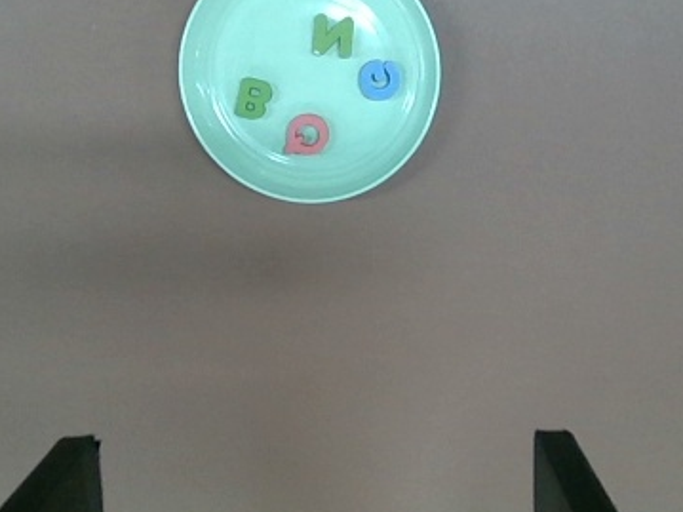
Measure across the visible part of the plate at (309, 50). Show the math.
Actual span ~ 19.8 cm
Edge pixels: (179, 71), (440, 71)
Span in pixels = 440 - 179 = 261 px
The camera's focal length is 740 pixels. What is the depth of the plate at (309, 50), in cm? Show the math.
Depth = focal length * actual span / span in pixels = 740 * 19.8 / 261 = 56.1 cm
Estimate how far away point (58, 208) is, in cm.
61.0
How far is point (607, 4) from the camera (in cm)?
56.5
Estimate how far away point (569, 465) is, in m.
0.130
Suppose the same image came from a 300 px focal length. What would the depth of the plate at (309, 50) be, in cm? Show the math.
Depth = focal length * actual span / span in pixels = 300 * 19.8 / 261 = 22.8 cm
